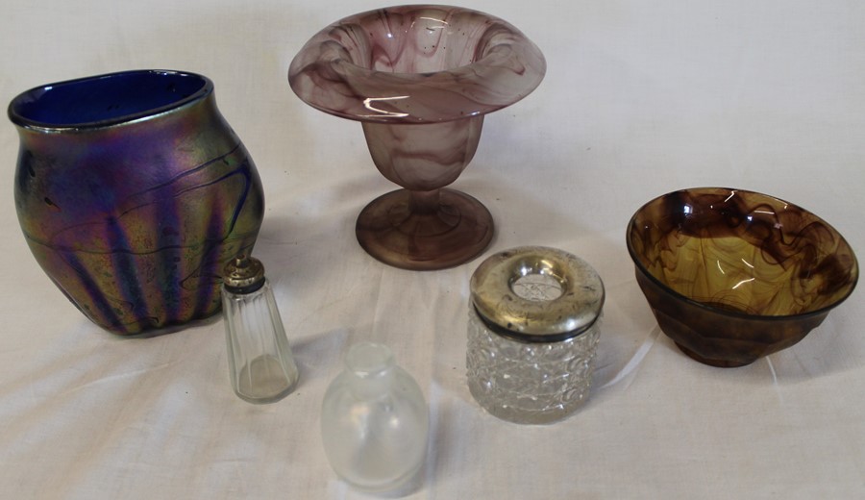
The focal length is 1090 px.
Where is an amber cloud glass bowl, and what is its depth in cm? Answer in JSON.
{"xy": [737, 270], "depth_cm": 71.4}
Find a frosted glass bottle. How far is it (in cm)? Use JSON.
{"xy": [375, 422], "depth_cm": 57.9}
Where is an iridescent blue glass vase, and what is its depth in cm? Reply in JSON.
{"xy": [134, 195], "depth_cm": 63.3}
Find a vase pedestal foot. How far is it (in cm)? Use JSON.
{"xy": [424, 230], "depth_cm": 77.8}
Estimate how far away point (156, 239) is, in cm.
64.9
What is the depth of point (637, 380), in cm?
65.6
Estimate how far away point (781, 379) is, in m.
0.655
